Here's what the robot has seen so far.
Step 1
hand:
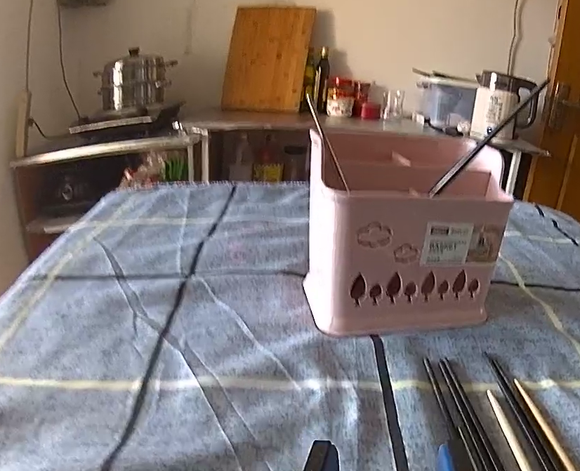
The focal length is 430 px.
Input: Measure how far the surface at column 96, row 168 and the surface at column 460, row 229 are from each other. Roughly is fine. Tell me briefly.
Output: My estimate is 145 centimeters.
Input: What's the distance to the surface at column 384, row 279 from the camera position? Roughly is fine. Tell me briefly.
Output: 31 centimeters, roughly.
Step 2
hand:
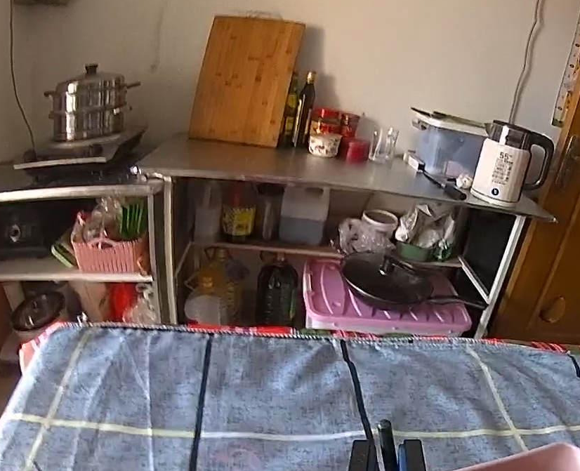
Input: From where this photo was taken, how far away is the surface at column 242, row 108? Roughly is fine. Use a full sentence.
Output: The camera is 141 centimeters from the surface at column 242, row 108.
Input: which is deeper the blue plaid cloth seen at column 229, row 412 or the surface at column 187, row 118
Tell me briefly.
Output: Looks like the surface at column 187, row 118.
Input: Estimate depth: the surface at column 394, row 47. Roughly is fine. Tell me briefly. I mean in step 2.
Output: Somewhere near 139 centimeters.
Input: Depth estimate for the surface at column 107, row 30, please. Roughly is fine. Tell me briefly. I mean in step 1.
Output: Approximately 159 centimeters.
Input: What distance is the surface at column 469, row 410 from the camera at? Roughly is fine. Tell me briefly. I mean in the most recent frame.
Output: I'd estimate 41 centimeters.
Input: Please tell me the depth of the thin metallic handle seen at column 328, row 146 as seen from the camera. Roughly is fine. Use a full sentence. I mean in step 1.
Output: The thin metallic handle seen at column 328, row 146 sits about 32 centimeters away.
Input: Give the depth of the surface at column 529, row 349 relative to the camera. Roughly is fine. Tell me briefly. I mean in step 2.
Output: 50 centimeters, roughly.
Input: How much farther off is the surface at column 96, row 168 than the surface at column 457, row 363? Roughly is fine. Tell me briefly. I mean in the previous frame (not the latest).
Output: 118 centimeters behind.
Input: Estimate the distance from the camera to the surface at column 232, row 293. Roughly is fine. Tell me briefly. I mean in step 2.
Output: Its depth is about 155 centimeters.
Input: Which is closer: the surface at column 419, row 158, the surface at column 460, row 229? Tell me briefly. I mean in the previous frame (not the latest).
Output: The surface at column 460, row 229 sits closer.
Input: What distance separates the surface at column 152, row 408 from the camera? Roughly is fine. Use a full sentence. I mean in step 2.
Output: The camera is 39 centimeters from the surface at column 152, row 408.
